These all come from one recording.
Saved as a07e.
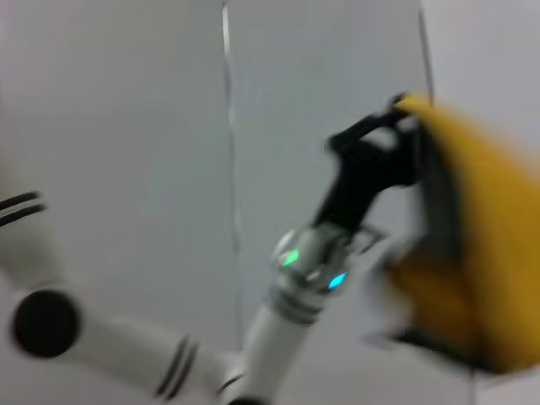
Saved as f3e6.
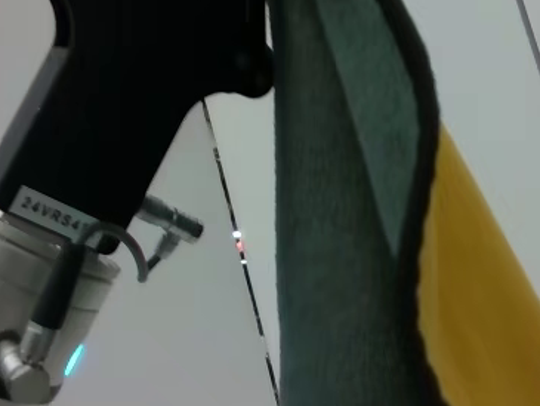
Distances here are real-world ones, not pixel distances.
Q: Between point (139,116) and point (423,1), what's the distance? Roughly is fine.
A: That's roughly 0.42 m.
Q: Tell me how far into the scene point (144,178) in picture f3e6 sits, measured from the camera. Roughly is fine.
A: 0.29 m, roughly.
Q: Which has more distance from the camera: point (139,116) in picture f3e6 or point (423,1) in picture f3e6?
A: Point (423,1) in picture f3e6, I'd say.
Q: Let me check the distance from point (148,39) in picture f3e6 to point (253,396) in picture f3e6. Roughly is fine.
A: Approximately 0.61 m.
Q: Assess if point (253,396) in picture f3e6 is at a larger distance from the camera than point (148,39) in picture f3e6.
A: Yes.
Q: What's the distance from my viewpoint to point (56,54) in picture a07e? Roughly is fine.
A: Roughly 0.88 m from the viewpoint.
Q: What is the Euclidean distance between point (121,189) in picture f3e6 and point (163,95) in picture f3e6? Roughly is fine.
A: About 0.03 m.
